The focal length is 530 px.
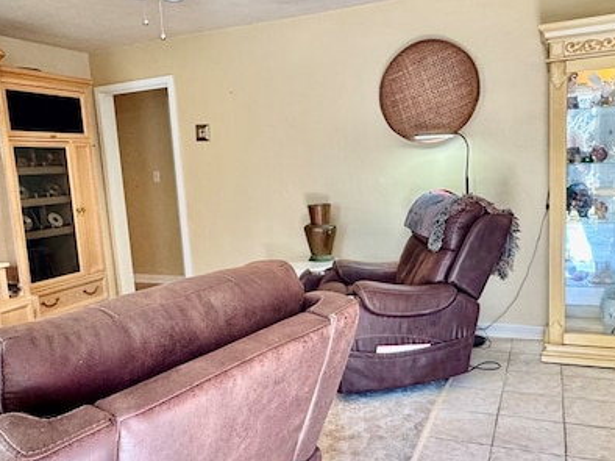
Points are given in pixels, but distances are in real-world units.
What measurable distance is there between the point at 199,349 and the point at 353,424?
5.41ft

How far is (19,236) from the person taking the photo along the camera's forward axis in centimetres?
356

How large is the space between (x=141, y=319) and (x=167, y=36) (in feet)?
12.7

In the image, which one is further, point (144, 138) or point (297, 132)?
point (144, 138)

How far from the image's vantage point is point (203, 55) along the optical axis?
173 inches

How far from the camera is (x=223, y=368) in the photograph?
3.26 feet

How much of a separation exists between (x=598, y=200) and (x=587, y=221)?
14 centimetres

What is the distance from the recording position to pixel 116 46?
15.5ft

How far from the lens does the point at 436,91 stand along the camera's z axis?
3.60m

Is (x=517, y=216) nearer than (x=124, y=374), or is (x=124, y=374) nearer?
(x=124, y=374)

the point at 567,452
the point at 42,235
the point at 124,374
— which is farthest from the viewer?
the point at 42,235

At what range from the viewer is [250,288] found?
133cm

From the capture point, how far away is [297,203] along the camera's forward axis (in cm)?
421

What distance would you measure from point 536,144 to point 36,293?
3.59m

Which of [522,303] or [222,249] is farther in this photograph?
[222,249]

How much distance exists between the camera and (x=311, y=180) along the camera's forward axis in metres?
4.13

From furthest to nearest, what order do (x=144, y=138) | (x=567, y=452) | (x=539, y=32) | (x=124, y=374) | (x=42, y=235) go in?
(x=144, y=138)
(x=42, y=235)
(x=539, y=32)
(x=567, y=452)
(x=124, y=374)

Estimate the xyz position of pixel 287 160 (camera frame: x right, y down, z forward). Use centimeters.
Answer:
(-15, -55, 420)

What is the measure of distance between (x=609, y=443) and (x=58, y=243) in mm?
3784

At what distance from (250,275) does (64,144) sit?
331cm

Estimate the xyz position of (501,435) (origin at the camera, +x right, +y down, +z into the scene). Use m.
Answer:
(0.88, 0.93, 2.35)

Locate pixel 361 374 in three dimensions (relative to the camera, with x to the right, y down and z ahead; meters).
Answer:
(0.29, 0.77, 2.81)

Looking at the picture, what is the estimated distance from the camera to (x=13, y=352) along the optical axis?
912 mm
